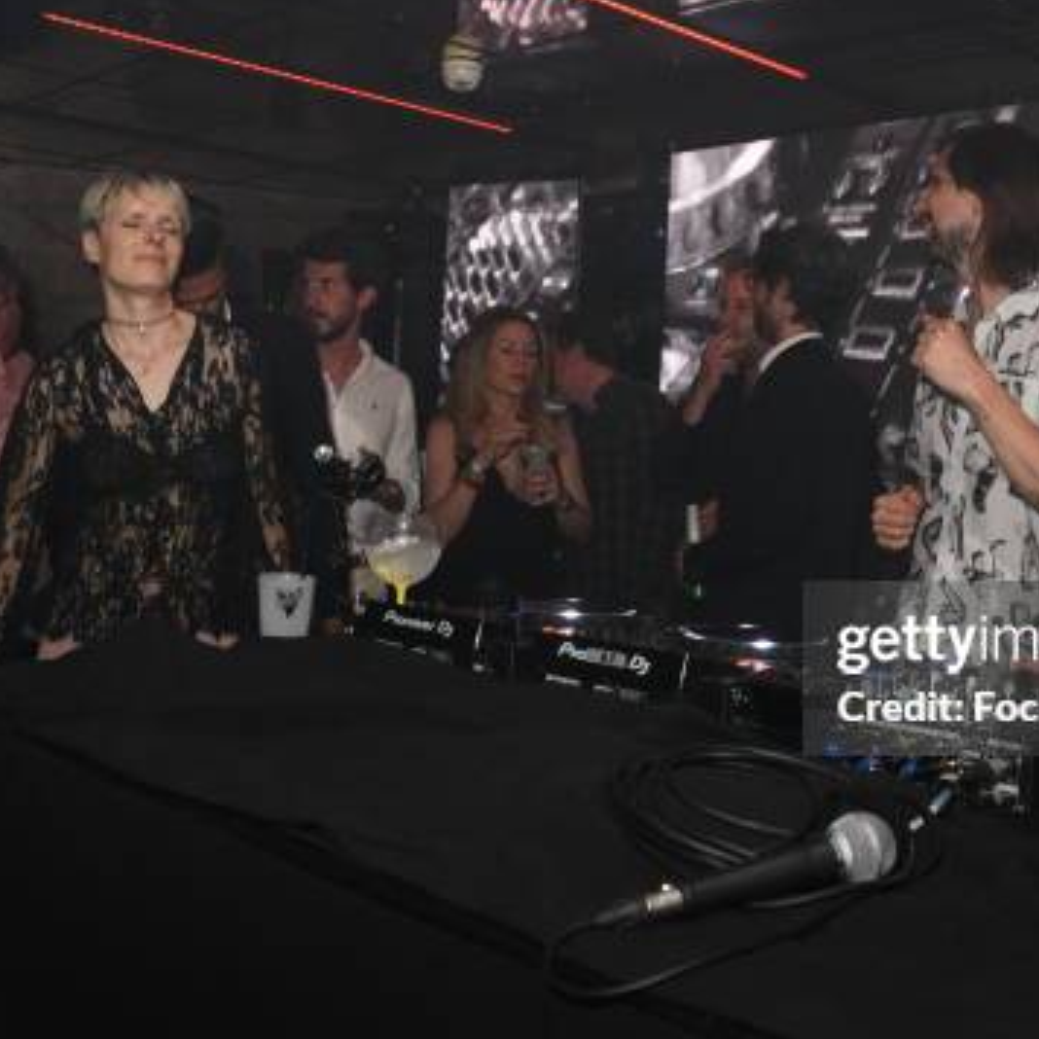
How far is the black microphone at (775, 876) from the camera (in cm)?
82.7
